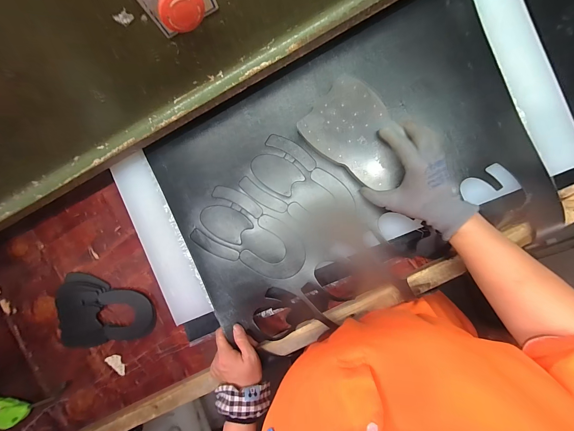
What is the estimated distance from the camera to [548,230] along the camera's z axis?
39.1cm

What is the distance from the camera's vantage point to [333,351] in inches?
10.62

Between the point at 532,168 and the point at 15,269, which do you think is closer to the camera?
the point at 532,168

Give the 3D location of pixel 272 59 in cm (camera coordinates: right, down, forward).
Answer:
(-2.0, -21.5, 35.3)

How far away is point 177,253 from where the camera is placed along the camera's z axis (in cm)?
42.8

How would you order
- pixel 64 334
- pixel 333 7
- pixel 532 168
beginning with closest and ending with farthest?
pixel 333 7, pixel 532 168, pixel 64 334

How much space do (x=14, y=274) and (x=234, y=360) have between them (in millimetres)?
490

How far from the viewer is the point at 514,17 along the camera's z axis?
37.9 cm

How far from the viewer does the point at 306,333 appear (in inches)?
17.20

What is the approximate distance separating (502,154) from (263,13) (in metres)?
0.39

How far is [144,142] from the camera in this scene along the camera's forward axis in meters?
0.38

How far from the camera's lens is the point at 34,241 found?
497 mm

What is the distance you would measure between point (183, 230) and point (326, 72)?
347 mm

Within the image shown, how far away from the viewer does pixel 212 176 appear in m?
0.43

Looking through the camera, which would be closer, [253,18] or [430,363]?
[430,363]

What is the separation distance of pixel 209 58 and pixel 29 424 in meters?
0.75

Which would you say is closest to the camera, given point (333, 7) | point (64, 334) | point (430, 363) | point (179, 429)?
point (430, 363)

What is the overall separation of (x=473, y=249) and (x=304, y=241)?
0.23 metres

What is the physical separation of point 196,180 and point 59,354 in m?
0.43

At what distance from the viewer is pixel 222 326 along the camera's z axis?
42.4 cm

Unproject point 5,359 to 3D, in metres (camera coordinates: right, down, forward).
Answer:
(-0.581, 0.297, 0.528)

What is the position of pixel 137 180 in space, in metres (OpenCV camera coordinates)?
(-0.254, -0.060, 0.434)

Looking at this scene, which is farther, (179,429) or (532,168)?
(179,429)
